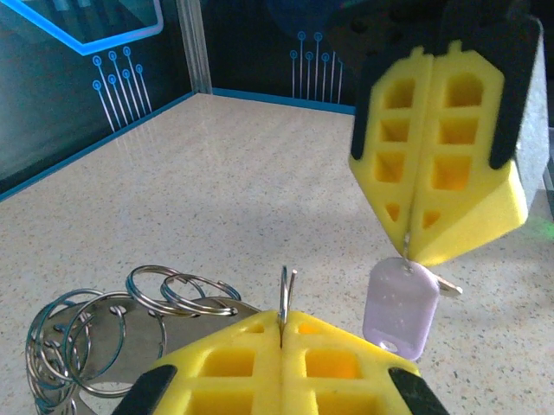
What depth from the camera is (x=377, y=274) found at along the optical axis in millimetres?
111

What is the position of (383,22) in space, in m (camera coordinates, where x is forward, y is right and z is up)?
(0.120, 0.038, 0.066)

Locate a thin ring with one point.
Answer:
(284, 292)

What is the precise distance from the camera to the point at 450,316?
0.311 metres

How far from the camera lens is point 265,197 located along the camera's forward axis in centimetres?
47.0

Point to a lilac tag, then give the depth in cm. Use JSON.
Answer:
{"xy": [401, 308], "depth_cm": 10.9}

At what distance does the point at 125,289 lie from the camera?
0.351 meters

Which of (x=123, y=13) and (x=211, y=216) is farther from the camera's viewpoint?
(x=123, y=13)

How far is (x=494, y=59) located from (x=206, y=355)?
10.4cm

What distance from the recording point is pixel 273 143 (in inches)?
23.49

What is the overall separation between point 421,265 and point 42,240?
45.8cm

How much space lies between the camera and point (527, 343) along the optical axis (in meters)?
0.287

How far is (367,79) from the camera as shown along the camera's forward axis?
118 mm

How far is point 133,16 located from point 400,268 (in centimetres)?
75.7

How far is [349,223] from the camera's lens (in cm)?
42.1

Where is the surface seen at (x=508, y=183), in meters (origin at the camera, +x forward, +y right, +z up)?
(0.088, 0.061, 0.006)

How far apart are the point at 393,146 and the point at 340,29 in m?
0.056

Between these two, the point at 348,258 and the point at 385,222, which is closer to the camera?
the point at 385,222

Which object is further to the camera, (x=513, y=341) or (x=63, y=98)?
(x=63, y=98)
